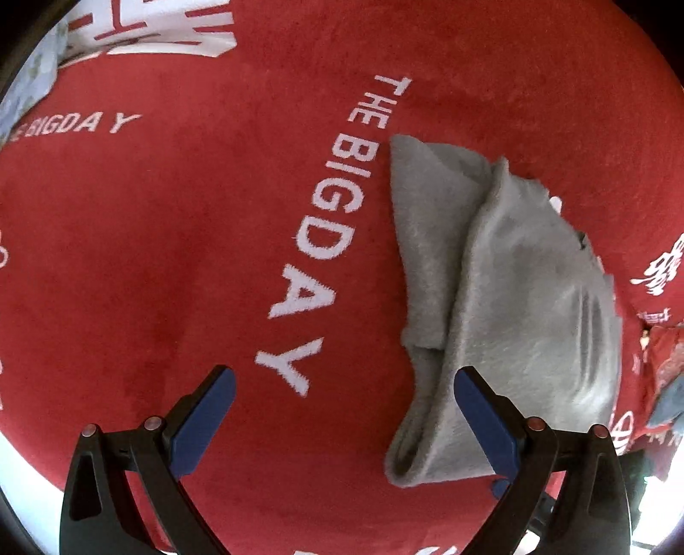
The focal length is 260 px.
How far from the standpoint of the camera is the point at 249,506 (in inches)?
4.77

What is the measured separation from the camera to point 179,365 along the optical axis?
0.457 ft

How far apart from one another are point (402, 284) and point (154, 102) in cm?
25.9

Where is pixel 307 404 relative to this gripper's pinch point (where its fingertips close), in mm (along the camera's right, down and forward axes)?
(-20, 30, 10)

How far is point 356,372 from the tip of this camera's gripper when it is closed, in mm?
23

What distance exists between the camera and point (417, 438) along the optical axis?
133 millimetres

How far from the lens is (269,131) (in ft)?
0.59

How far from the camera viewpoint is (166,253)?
5.63 inches

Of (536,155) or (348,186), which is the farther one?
(536,155)

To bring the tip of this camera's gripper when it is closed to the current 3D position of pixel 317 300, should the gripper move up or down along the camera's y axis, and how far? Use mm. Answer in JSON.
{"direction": "up", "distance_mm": 29}

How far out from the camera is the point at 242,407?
0.14 m

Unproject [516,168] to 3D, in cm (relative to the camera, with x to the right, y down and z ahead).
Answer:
(19.7, -14.1, 23.1)

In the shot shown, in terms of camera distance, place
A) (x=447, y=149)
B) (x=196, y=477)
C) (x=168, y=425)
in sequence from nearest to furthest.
(x=168, y=425) < (x=196, y=477) < (x=447, y=149)

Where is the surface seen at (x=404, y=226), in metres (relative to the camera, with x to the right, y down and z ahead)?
(0.037, -0.040, 0.157)

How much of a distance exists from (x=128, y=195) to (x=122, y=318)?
0.09 metres

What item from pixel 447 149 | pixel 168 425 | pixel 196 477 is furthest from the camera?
pixel 447 149

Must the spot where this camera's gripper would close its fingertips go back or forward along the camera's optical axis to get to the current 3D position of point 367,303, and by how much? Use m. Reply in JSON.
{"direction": "forward", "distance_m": 0.029}

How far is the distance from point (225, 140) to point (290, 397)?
0.623ft

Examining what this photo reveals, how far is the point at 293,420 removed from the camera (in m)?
0.14

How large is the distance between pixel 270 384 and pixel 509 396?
0.545ft

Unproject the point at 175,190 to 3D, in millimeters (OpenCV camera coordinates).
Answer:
(-117, -70, 147)

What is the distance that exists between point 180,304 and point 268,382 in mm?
76

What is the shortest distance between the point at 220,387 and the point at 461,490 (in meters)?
0.19

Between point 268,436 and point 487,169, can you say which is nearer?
point 268,436

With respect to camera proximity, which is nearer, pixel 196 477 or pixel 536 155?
pixel 196 477

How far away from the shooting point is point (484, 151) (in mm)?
226

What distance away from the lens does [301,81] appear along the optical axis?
7.71 inches
